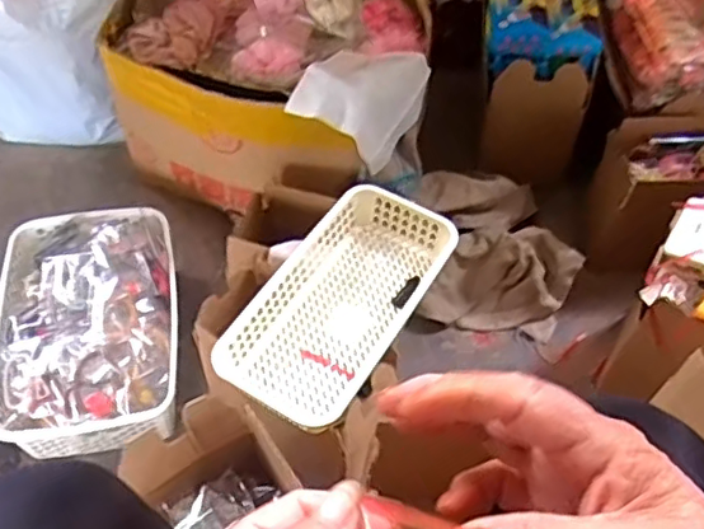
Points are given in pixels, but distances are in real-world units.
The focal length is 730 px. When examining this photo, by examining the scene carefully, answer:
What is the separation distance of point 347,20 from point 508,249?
1.183 ft

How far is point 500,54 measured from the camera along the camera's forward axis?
3.109 ft

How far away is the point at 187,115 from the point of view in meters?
0.86

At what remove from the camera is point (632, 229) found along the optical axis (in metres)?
0.93

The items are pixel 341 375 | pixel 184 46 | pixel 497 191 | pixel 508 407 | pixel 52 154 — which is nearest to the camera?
pixel 508 407

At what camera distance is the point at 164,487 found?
0.63 m

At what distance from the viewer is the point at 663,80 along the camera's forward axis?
90.8cm

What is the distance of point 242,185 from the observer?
0.92 meters

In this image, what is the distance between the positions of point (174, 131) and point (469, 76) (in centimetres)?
57.0

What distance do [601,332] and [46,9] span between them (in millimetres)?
844

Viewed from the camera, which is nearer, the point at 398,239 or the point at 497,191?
the point at 398,239

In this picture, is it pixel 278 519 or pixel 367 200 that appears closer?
pixel 278 519

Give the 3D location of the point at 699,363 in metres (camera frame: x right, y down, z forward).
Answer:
(0.236, 0.067, 0.496)

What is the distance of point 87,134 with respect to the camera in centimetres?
107.6

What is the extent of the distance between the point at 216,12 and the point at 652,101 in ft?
1.87

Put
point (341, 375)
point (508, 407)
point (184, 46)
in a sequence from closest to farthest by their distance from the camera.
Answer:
point (508, 407) → point (341, 375) → point (184, 46)

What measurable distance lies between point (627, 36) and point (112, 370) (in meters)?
0.78

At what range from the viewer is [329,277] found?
29.81 inches

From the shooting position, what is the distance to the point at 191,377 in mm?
831

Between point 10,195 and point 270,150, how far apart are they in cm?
45.2

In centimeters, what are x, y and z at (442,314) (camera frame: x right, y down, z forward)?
(11.6, 6.4, 92.9)

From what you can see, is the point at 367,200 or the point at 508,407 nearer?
the point at 508,407

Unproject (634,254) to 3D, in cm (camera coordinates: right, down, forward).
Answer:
(36.3, -1.2, 93.6)
